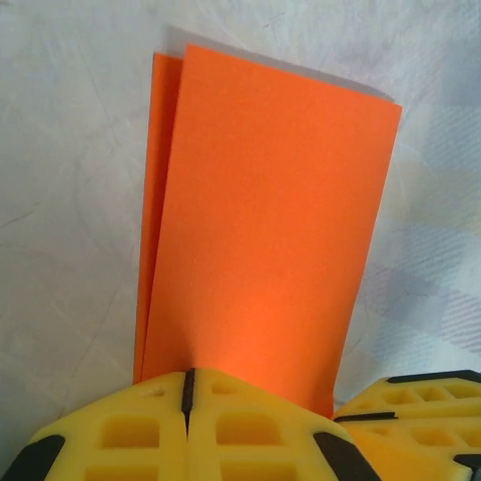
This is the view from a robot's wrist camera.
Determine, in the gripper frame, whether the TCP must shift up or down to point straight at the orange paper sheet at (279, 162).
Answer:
Up.
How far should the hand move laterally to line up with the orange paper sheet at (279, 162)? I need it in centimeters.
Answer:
Right by 2.0 centimeters.
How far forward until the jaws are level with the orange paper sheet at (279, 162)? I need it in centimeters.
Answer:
1.6 centimeters.
